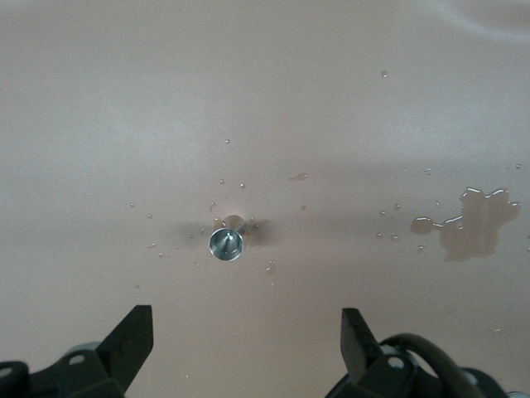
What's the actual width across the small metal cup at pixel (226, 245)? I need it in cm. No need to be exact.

5

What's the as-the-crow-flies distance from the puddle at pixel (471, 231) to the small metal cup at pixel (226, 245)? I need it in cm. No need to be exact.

44

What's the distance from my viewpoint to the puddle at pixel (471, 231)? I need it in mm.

575

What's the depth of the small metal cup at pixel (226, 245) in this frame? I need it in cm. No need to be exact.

46

